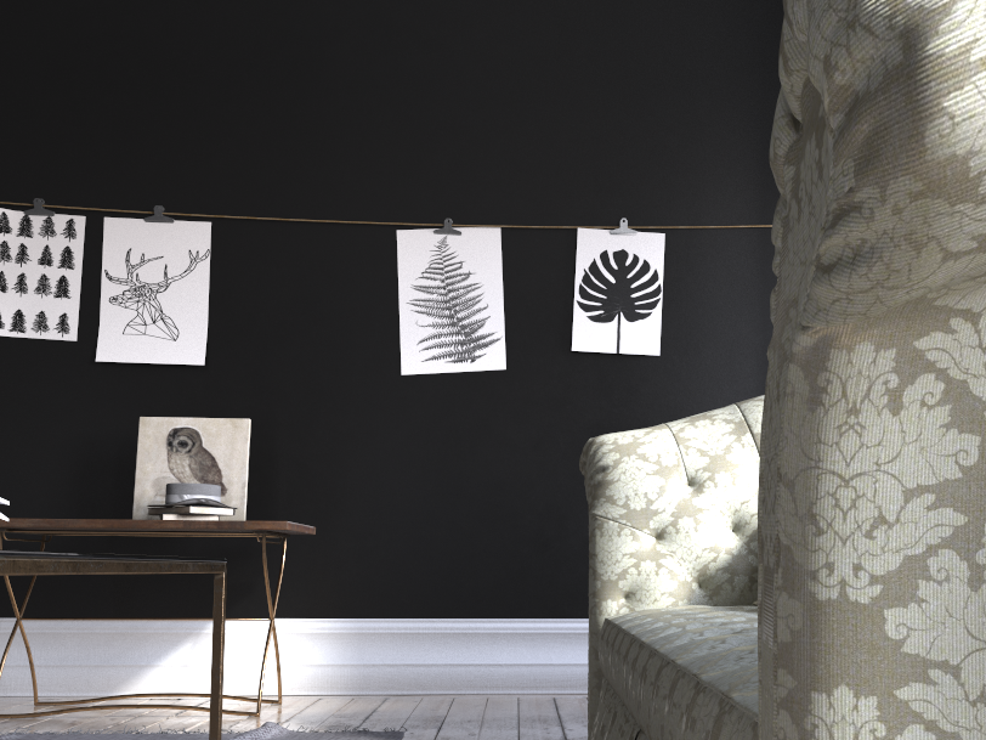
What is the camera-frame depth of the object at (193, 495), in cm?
411.3
